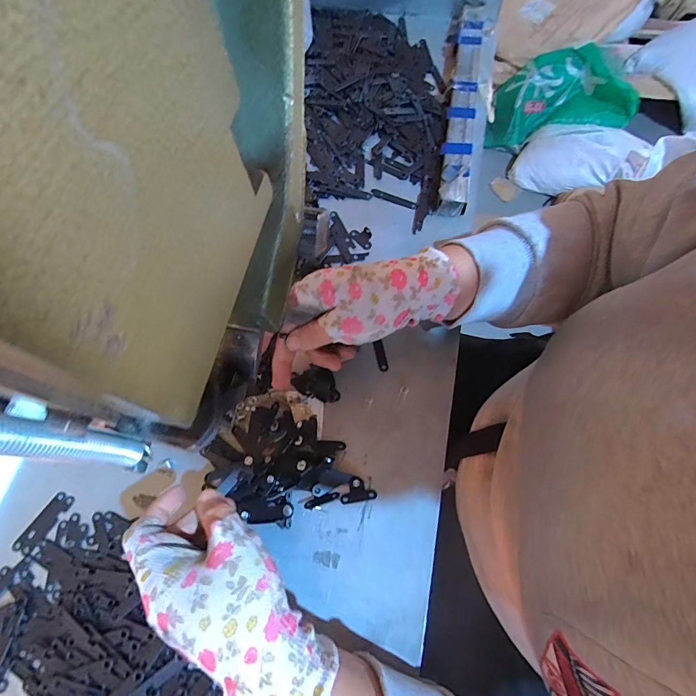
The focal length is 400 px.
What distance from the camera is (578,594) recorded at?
0.245 metres

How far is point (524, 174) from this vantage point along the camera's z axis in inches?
56.64

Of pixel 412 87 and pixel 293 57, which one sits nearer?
pixel 293 57

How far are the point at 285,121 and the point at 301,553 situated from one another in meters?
0.297

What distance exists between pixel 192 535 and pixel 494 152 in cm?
167.1

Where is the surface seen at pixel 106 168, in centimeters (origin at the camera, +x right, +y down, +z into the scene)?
(-4.4, -3.3, 7.3)

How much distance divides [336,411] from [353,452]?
3.9cm

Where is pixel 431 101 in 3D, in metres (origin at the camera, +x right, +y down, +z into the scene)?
(0.102, -0.302, 0.490)

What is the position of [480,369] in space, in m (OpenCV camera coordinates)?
(0.181, 0.029, 0.544)

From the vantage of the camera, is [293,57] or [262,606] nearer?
[293,57]

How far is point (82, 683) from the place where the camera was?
28.0 centimetres

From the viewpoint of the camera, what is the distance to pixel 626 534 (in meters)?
0.232

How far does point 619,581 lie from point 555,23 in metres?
2.029

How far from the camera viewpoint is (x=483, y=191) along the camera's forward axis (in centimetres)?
143.9

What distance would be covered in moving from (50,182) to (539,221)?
0.339 m

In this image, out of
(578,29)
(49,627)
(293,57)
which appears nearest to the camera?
(293,57)

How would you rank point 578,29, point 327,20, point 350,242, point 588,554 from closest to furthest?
point 588,554, point 350,242, point 327,20, point 578,29

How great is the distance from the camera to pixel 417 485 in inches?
12.89

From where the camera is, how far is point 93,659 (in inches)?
11.22

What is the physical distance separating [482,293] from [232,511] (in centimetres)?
24.2

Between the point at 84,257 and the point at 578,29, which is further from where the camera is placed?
the point at 578,29

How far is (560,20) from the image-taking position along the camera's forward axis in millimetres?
1560

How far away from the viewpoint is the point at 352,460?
34.0 centimetres
